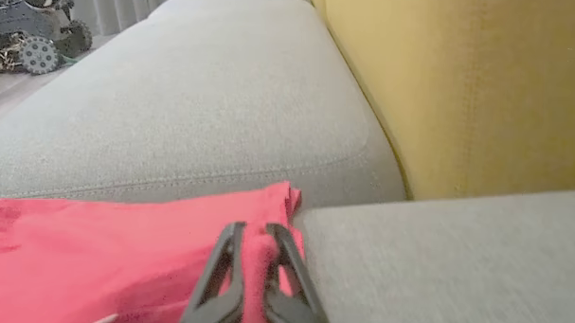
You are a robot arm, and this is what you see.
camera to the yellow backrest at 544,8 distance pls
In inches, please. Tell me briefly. The distance between the lens and the yellow backrest at 544,8 is 13.9 in.
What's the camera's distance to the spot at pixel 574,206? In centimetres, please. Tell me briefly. The z-distance from the camera to the spot at pixel 574,206 is 30.9 cm.
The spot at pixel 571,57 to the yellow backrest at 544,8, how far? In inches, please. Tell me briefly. From the spot at pixel 571,57 to the yellow backrest at 544,8 it is 1.7 in.
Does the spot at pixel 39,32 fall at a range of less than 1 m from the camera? No
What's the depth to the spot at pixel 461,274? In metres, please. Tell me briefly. The spot at pixel 461,274 appears at a camera distance of 0.233 m.
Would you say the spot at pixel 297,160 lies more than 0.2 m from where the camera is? Yes
